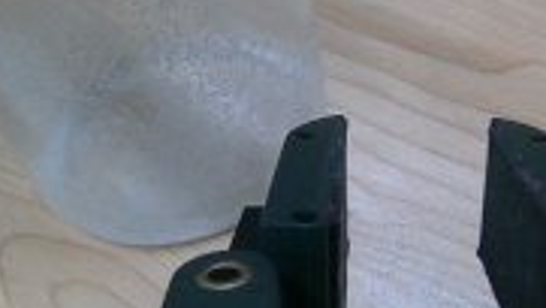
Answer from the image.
Next, the distance between point (288, 188) and the frosted cup at (101, 46). [centimetres] 4.1 cm
I want the one farther from the camera, the frosted cup at (101, 46) or point (125, 182). point (125, 182)
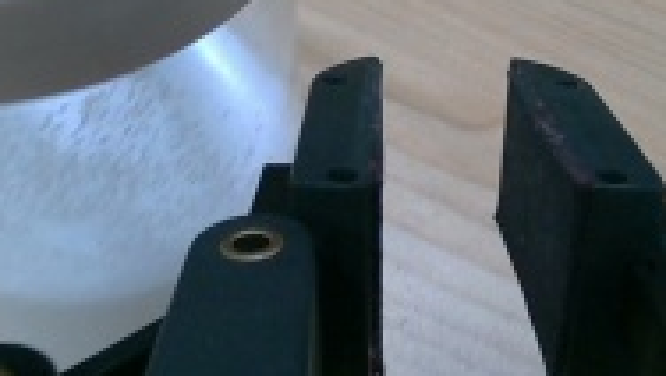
Next, the distance between point (621, 65) and point (104, 150). [centimetres] 15.1 cm
I want the one farther from the camera, point (621, 65) or point (596, 328). point (621, 65)
